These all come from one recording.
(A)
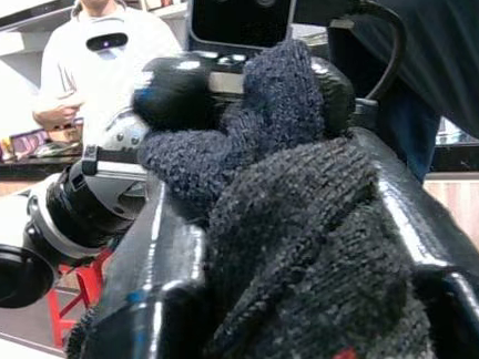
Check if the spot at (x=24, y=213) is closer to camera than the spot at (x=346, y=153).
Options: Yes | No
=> No
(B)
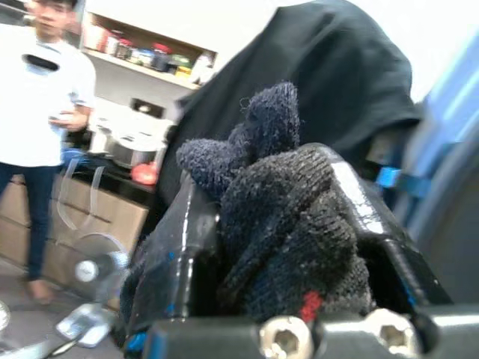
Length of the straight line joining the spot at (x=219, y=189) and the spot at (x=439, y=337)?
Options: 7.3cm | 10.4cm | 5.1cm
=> 5.1cm
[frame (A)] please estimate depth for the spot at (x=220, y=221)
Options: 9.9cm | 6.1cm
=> 6.1cm
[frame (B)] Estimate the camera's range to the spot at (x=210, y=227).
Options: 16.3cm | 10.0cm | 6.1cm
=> 6.1cm
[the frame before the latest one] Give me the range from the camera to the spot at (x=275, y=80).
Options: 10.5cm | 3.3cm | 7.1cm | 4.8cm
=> 7.1cm
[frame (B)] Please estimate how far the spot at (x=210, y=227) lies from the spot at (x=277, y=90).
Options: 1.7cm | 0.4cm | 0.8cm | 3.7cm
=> 3.7cm
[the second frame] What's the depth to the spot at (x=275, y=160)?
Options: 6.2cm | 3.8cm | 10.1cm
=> 6.2cm
